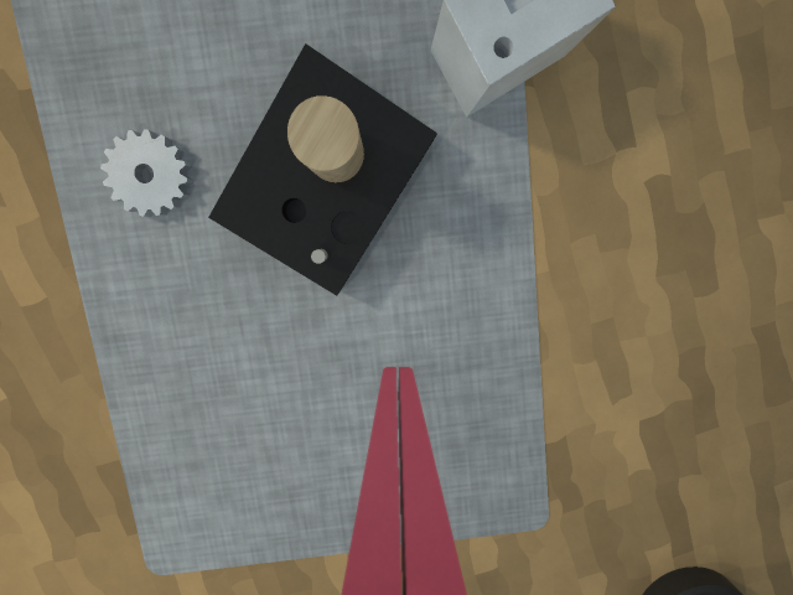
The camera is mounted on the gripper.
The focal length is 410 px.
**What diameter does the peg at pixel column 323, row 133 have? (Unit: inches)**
1.4

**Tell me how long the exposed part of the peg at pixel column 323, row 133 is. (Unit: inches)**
2.1

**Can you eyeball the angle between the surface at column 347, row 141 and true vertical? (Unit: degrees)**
90

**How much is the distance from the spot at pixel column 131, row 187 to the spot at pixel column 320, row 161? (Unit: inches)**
5.9

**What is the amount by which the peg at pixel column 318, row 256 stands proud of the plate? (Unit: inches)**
0.5

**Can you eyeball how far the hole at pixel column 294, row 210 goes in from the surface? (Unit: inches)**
0.5

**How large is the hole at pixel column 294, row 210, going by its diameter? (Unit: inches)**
0.6

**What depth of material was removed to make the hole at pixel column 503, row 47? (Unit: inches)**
0.5

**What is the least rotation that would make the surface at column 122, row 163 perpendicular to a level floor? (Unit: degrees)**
90

